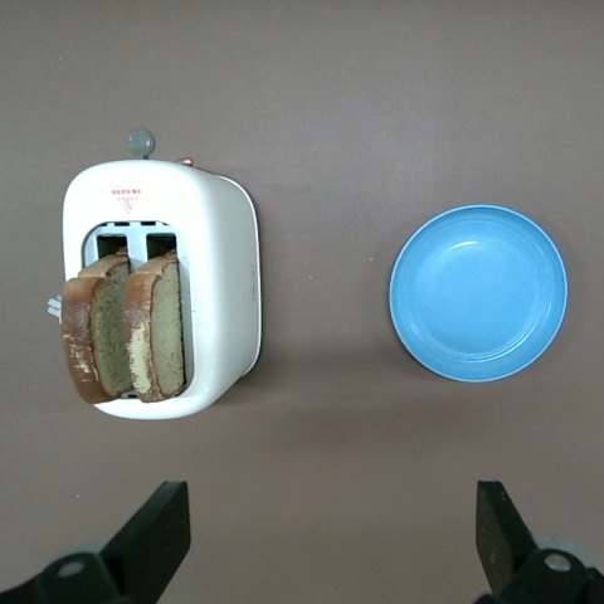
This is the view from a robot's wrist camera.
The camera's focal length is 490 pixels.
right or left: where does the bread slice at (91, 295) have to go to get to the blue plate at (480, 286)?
Right
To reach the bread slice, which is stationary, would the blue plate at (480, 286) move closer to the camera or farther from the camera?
Closer
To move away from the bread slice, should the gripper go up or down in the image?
Down
